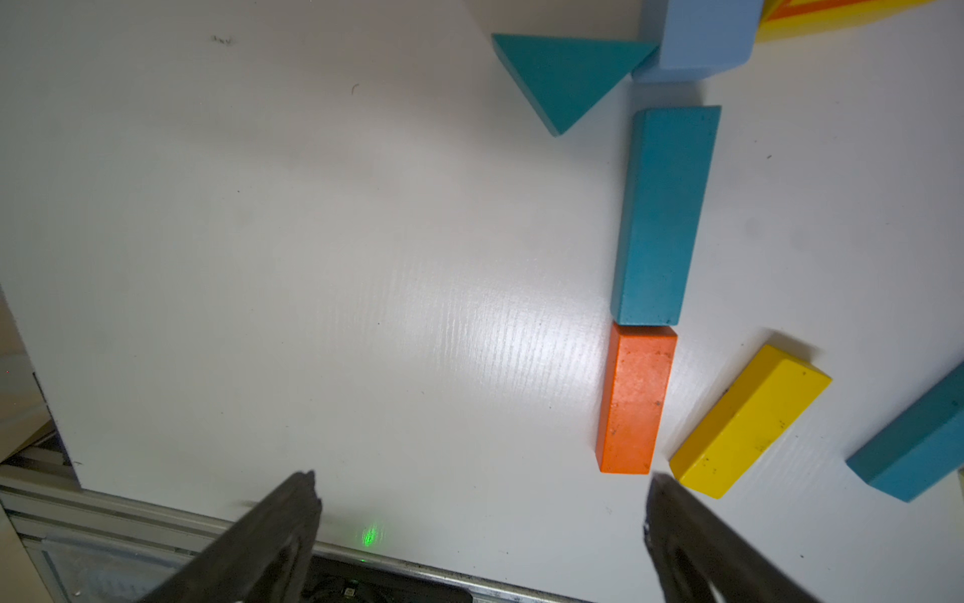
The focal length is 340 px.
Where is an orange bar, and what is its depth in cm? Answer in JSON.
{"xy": [634, 402], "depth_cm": 18.4}
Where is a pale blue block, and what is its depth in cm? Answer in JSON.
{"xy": [699, 36], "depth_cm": 11.2}
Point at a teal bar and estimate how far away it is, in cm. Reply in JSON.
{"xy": [663, 214], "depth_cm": 14.7}
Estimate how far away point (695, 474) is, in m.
0.20
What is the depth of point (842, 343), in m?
0.18
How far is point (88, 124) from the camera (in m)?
0.17
